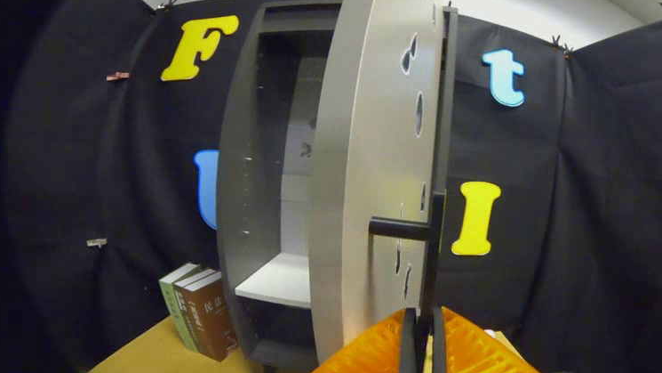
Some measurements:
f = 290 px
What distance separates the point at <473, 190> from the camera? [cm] 114.1 cm
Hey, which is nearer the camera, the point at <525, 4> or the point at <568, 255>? the point at <568, 255>
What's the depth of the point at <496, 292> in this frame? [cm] 112.3 cm
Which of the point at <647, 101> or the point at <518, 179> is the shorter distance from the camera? the point at <647, 101>
